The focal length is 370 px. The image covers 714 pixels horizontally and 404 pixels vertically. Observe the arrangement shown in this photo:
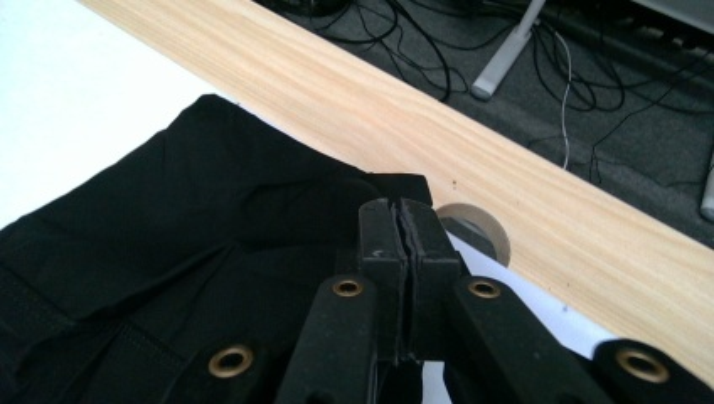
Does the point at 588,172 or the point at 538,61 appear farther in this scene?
the point at 538,61

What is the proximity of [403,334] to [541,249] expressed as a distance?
15.8 centimetres

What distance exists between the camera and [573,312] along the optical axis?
169 mm

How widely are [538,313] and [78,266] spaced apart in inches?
7.63

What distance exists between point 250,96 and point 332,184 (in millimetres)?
110

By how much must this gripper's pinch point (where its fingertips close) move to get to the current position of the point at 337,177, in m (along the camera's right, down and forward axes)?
(-0.018, -0.018, 0.063)

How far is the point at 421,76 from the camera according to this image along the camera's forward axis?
1.202m

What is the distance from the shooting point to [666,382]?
51 millimetres

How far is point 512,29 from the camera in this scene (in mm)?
1352

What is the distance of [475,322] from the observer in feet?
0.198

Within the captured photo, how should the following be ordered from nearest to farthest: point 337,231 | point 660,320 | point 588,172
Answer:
point 337,231 → point 660,320 → point 588,172

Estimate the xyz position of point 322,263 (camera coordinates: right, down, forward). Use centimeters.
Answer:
(-1.4, 2.6, 15.3)

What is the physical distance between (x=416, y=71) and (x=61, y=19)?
1.101 metres

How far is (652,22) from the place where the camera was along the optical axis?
1371 millimetres

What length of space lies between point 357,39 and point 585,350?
1271mm

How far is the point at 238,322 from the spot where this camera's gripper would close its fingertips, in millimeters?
65

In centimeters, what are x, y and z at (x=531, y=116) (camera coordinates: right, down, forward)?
(55.2, -26.9, 115.2)

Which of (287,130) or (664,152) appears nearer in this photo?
(287,130)

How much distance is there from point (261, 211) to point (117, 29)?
17.1 centimetres

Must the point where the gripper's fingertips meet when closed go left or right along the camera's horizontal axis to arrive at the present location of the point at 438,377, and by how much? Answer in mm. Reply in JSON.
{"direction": "right", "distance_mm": 22}

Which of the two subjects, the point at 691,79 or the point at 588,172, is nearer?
the point at 588,172

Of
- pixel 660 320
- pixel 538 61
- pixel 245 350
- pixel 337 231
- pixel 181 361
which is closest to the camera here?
pixel 245 350

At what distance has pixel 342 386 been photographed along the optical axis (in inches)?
1.91

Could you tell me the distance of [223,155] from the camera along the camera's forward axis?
0.175m

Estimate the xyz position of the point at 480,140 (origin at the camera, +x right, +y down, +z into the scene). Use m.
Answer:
(0.082, -0.040, 0.241)

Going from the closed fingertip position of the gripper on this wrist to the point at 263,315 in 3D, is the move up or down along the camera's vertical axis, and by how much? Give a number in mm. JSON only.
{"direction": "down", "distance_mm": 35}

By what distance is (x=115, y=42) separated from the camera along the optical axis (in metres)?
0.225
